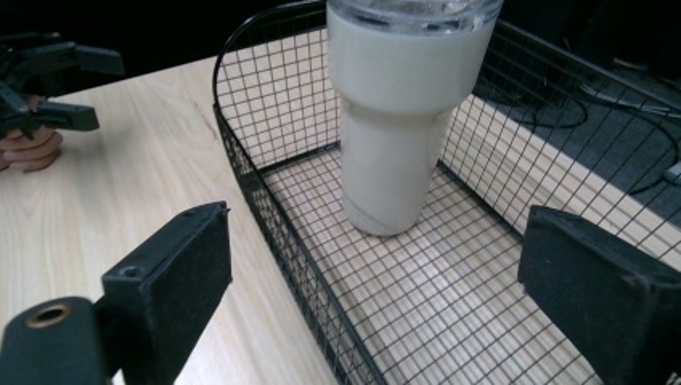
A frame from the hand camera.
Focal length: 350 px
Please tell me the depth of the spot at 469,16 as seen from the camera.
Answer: Close to 17.7 centimeters.
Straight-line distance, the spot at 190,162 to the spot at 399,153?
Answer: The distance is about 26.2 centimeters.
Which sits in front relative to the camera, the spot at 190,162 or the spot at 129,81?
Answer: The spot at 190,162 is closer to the camera.
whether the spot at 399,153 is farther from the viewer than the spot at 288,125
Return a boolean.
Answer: false
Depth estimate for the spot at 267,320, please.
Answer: Around 27.7 centimeters.
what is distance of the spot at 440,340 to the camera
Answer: Estimated at 26.6 centimeters.
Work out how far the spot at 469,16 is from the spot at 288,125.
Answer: Just about 29.8 centimeters.
